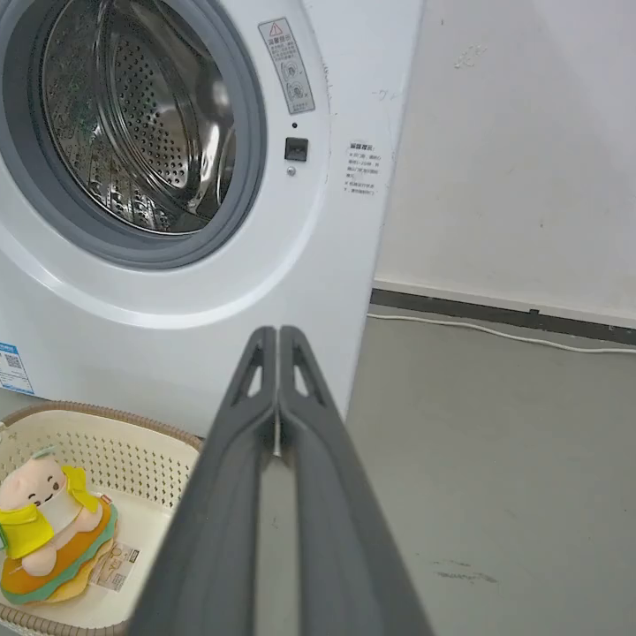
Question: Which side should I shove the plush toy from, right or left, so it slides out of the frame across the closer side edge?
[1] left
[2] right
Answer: 2

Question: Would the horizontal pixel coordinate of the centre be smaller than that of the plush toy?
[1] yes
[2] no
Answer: 2

